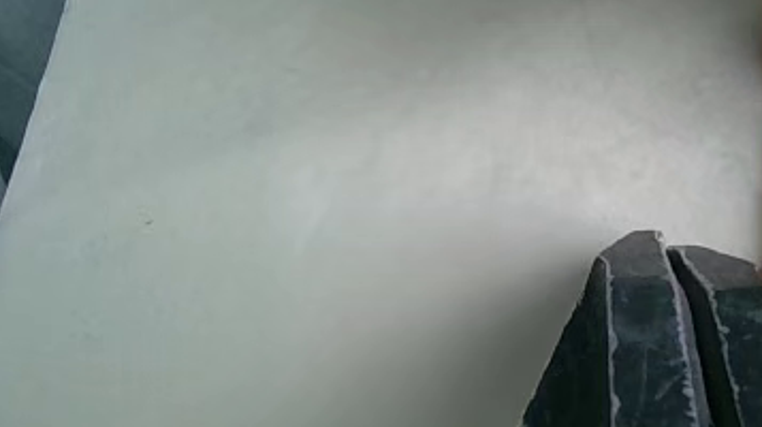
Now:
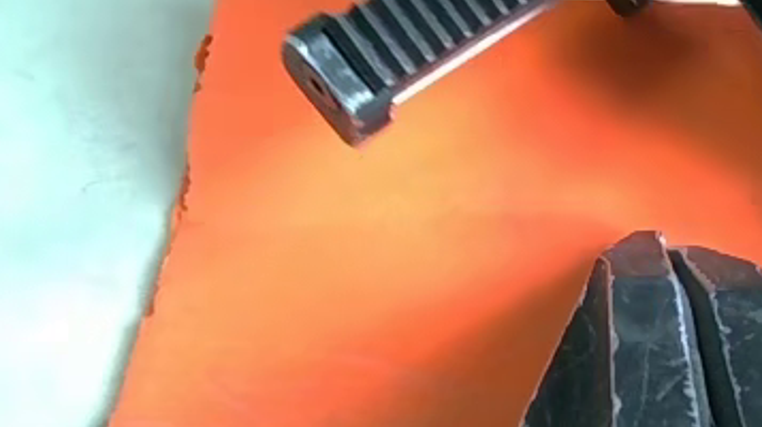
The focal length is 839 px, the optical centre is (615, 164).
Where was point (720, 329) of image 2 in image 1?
on the gripper
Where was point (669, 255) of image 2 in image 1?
on the gripper
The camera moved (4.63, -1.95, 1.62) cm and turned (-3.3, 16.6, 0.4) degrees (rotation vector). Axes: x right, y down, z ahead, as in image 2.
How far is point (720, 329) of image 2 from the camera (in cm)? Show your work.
In image 1: it moves with the camera, so can't triangulate
Estimated depth: about 7.3 cm
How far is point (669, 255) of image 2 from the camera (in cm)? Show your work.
In image 1: it moves with the camera, so can't triangulate
Estimated depth: about 9.4 cm
